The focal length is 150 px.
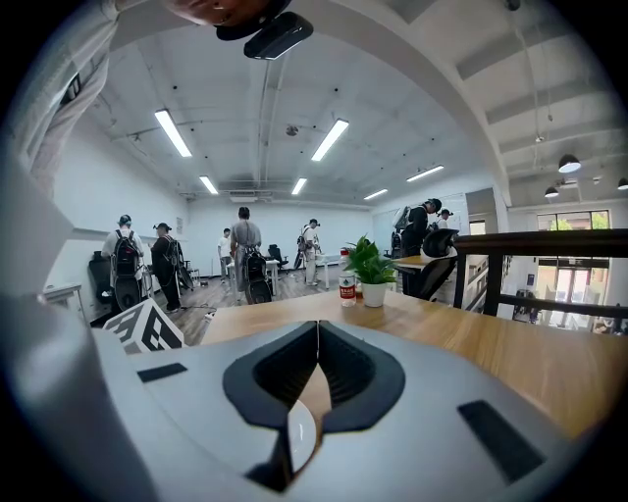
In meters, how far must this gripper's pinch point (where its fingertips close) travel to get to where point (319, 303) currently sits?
0.557

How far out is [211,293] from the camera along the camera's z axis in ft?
10.437

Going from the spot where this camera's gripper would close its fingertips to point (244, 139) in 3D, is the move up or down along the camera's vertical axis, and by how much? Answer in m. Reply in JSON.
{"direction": "up", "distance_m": 2.592}

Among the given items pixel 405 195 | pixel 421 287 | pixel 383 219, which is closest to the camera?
pixel 421 287

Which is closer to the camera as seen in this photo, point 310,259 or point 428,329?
point 428,329

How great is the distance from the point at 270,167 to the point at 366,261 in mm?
4835

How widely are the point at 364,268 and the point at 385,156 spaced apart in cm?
506.5

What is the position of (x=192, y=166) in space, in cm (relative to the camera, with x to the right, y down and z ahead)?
(-346.4, -233.8, 307.6)

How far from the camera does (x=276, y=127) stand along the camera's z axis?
266.4cm

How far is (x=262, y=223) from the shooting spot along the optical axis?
5441mm

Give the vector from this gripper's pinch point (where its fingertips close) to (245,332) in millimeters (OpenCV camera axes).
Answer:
(-214, 203, 291)

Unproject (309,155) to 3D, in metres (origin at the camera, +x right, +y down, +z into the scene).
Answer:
(-0.226, -2.777, 3.911)

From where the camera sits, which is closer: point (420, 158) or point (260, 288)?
point (260, 288)

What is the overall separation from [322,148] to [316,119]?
0.867m

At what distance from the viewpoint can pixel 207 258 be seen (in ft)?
15.872

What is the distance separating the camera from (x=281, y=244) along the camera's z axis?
5.684 metres

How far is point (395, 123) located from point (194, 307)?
19.329ft

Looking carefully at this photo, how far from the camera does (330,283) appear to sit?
3808mm

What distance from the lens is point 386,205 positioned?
5.851 m

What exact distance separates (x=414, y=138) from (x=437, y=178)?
1732 millimetres

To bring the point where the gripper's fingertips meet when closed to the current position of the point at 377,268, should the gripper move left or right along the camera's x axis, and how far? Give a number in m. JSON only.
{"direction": "right", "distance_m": 0.231}

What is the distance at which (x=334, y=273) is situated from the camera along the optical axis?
16.009 feet

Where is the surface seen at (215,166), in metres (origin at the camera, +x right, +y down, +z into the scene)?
(-2.913, -2.402, 3.418)

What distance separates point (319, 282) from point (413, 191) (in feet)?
15.635

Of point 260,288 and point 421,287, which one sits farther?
point 260,288

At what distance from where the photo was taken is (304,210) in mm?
5874

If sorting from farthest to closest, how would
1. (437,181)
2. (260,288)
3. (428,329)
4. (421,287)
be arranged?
(437,181) > (260,288) > (421,287) > (428,329)
